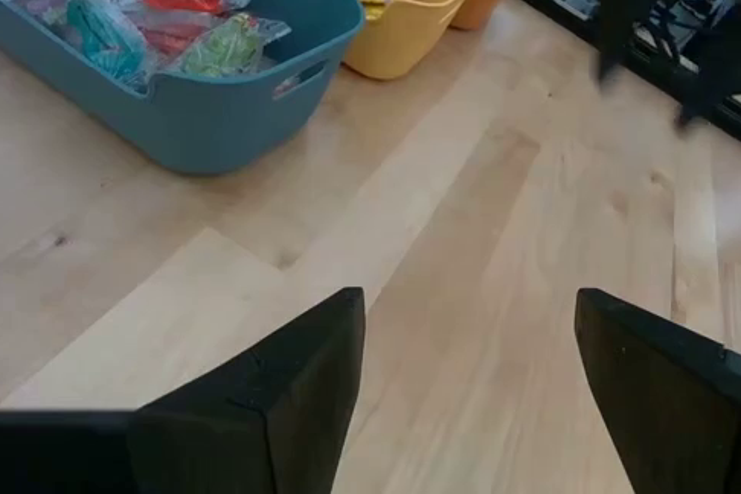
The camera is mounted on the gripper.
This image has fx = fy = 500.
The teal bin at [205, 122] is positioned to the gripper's left.
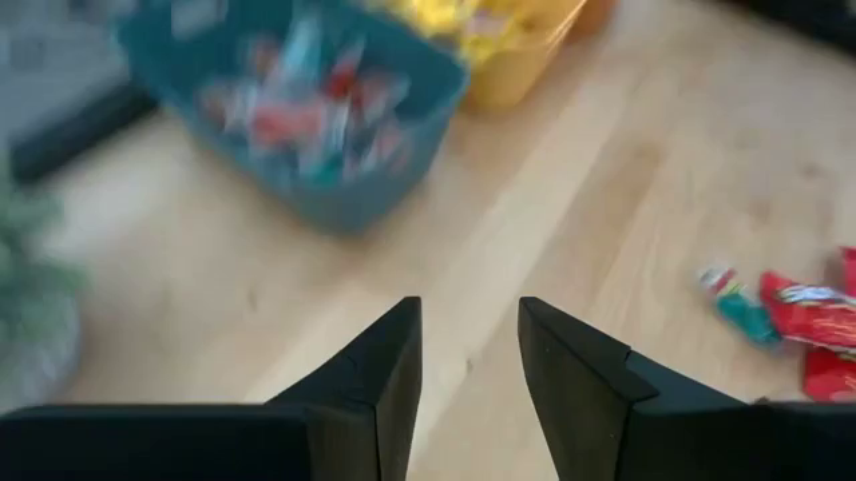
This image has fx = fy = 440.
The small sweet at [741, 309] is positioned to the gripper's right.
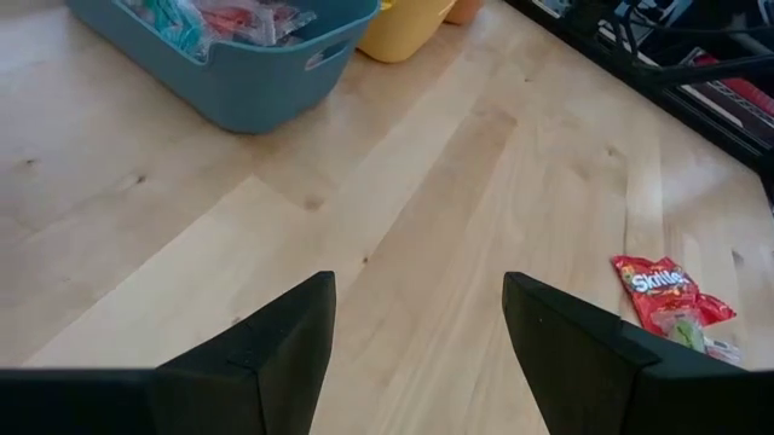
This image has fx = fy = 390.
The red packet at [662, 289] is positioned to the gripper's right.
